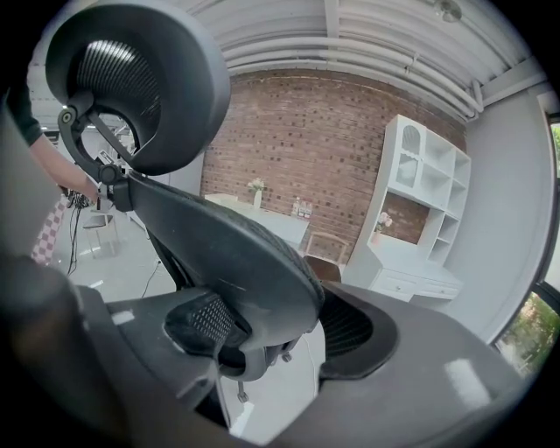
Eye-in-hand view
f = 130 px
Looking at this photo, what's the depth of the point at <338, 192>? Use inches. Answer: 51.1in.
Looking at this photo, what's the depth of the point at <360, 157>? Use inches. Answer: 45.5in.
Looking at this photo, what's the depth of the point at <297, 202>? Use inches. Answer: 54.8in.
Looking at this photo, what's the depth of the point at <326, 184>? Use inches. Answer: 51.7in.
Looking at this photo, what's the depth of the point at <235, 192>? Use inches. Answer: 64.6in.
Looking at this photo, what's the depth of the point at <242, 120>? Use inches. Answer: 55.5in.
